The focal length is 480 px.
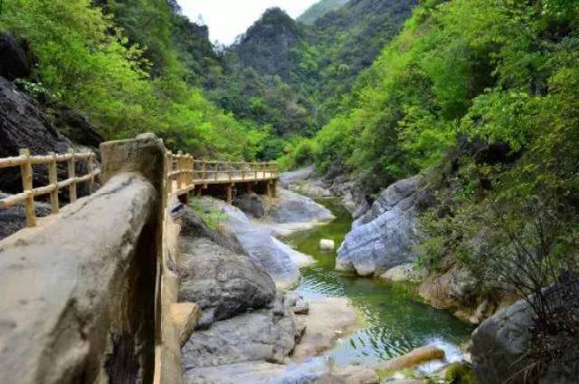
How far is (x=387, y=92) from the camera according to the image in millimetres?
27141

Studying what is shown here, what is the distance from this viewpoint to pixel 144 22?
3616 centimetres

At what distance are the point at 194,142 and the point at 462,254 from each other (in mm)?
18388

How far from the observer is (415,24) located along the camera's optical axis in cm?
3859

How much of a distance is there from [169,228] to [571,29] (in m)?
10.5

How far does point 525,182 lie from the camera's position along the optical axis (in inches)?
282

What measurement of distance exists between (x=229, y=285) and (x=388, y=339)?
146 inches

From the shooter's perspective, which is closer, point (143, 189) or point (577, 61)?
point (143, 189)

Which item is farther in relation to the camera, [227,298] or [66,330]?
[227,298]

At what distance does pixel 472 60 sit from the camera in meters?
15.6

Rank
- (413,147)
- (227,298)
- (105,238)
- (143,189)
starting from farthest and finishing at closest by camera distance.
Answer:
(413,147) → (227,298) → (143,189) → (105,238)

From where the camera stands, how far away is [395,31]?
76.2 m

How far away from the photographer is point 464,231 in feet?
31.3

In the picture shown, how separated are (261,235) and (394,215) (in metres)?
4.66

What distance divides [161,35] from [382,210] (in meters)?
28.1

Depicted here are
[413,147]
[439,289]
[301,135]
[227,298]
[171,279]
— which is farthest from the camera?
[301,135]

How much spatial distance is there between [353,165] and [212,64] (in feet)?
122

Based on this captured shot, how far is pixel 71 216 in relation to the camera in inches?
67.2

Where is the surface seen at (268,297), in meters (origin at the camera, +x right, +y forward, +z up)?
(-0.46, 10.56, -2.30)

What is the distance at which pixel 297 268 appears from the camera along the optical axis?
53.7ft

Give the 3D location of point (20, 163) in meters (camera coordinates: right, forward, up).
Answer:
(-2.78, 4.99, 0.29)

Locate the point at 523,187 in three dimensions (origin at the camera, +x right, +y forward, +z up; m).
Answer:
(3.32, 6.86, 0.06)

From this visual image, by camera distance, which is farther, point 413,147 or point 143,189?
point 413,147
